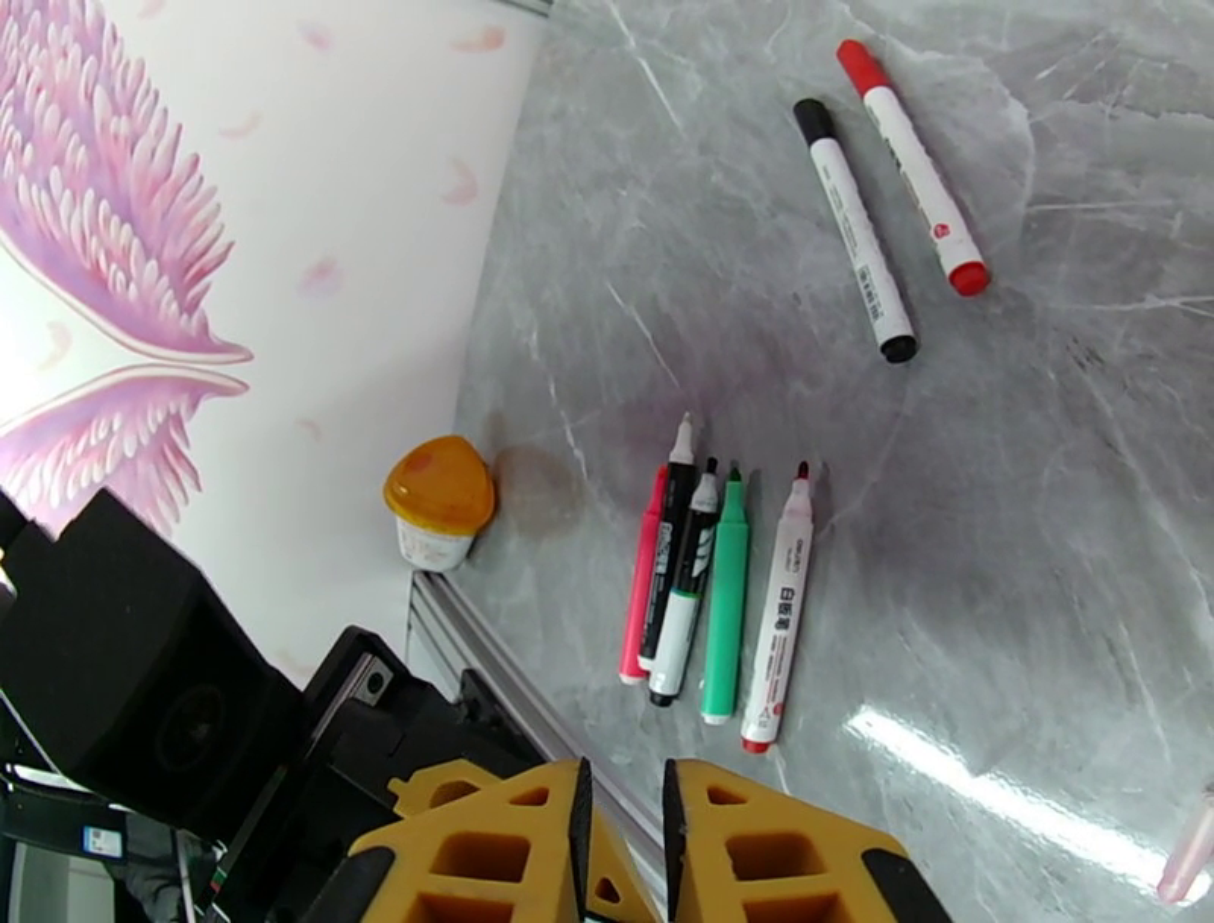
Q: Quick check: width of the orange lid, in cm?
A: roughly 9.0 cm
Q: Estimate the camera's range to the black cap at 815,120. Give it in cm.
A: roughly 26.1 cm
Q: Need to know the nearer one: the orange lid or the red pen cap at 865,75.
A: the red pen cap
